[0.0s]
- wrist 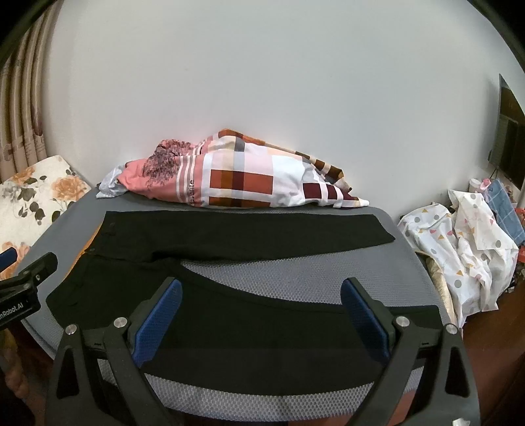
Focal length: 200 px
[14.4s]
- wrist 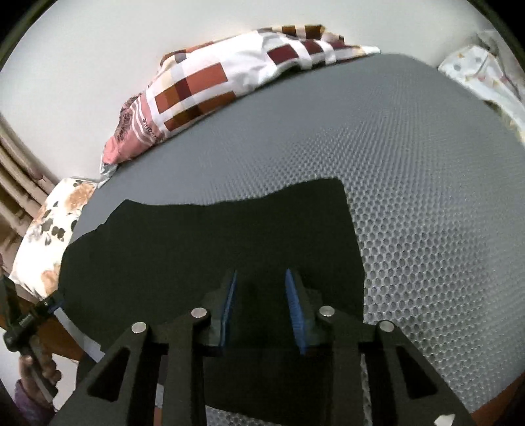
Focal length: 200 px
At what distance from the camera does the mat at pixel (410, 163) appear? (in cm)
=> 13.8
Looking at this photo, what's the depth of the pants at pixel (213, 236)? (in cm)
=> 17.5
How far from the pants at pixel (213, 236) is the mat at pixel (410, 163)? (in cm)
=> 18.9
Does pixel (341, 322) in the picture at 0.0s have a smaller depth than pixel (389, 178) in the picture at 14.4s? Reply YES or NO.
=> NO
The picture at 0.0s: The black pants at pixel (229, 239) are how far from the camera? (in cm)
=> 42.5
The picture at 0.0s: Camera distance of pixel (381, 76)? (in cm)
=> 42.5
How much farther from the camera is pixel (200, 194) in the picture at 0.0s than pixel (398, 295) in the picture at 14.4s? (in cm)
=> 39.1
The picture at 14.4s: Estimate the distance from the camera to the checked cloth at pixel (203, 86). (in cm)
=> 32.9
